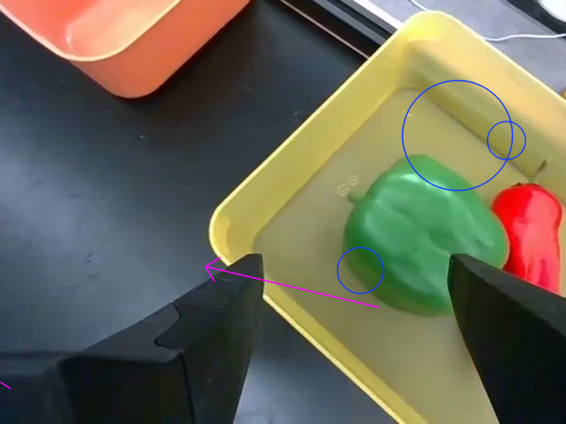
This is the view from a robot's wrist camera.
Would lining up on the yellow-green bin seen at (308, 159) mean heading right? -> Nope
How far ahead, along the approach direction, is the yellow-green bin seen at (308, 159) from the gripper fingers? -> 13.0 centimeters
